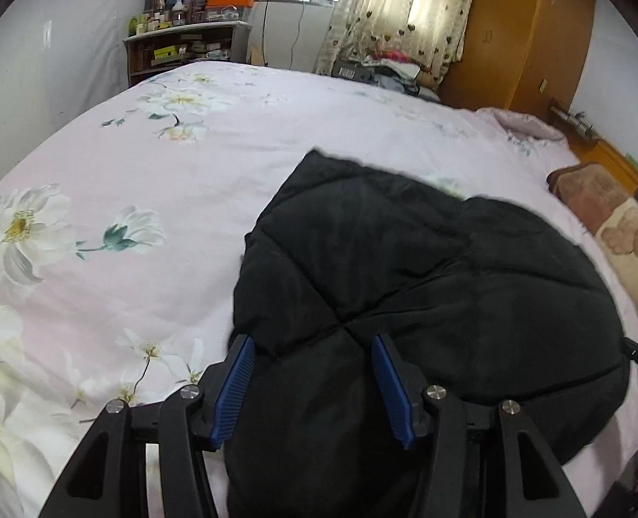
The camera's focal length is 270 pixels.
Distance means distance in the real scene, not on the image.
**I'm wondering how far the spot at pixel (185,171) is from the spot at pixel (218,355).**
about 21.0 centimetres

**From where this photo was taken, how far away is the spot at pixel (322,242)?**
about 13.7 centimetres

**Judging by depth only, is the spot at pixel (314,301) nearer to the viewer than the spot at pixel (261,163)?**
yes

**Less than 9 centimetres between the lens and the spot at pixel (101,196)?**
no

